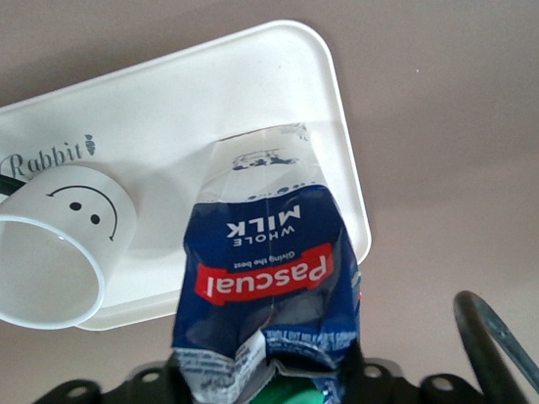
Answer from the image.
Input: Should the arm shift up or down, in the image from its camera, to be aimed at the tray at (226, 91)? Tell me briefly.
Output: Up from the camera's view.
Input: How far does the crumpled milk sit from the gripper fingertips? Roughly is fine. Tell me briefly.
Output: 37 millimetres away.
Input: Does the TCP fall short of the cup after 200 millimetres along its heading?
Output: Nope
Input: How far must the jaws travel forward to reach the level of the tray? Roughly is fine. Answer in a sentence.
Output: The tray is 124 millimetres ahead.
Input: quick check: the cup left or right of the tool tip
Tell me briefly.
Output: Left.
